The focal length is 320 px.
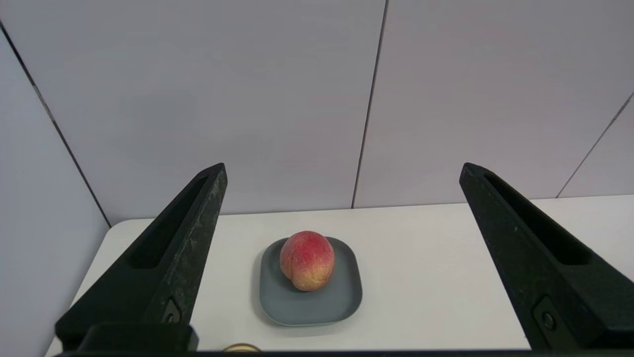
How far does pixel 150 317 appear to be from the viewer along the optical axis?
0.212 ft

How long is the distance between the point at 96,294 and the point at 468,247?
527mm

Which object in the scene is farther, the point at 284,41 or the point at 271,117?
the point at 271,117

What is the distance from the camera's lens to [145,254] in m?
0.081

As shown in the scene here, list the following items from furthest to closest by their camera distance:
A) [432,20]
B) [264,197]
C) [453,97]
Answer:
[264,197], [453,97], [432,20]

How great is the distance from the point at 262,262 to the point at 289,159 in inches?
5.92

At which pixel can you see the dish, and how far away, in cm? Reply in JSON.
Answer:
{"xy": [317, 311], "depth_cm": 40.7}

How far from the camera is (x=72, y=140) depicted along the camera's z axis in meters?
0.417

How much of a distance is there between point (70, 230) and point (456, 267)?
544mm

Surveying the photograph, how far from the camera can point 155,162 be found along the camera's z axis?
1.490 ft

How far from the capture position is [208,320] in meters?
0.398

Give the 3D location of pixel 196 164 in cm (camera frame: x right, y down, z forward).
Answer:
(-17.4, -2.4, 46.2)

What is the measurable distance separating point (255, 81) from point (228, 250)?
252 mm

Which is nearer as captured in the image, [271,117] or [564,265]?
[564,265]

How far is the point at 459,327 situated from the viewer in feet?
1.316

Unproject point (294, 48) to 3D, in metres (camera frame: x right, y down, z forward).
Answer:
(-0.025, -0.152, 0.366)

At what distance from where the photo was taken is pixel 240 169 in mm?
477

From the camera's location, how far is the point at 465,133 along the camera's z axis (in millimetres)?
470
